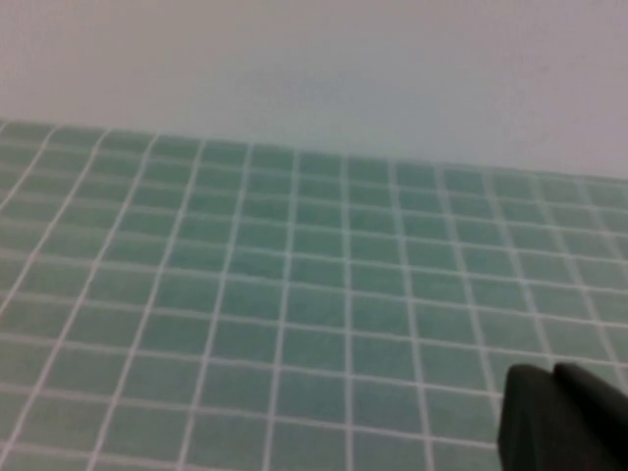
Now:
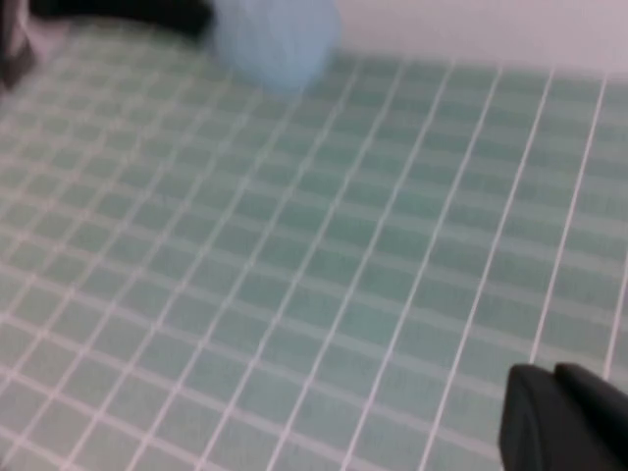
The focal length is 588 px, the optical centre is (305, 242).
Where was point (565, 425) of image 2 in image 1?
on the gripper
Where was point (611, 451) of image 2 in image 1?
on the gripper
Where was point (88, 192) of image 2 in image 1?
out of view
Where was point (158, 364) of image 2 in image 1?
out of view
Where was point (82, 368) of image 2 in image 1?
out of view
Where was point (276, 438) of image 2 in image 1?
out of view
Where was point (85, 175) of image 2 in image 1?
out of view
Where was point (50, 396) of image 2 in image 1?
out of view
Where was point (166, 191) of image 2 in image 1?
out of view
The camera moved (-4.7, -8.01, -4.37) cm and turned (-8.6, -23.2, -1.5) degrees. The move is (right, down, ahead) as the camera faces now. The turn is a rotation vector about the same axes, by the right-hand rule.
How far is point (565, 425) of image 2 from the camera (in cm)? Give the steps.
Same point in image 1: it moves with the camera, so can't triangulate
Depth by eye ≈ 8.7 cm
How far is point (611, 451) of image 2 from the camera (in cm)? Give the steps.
Same point in image 1: it moves with the camera, so can't triangulate
Depth by eye ≈ 8.0 cm
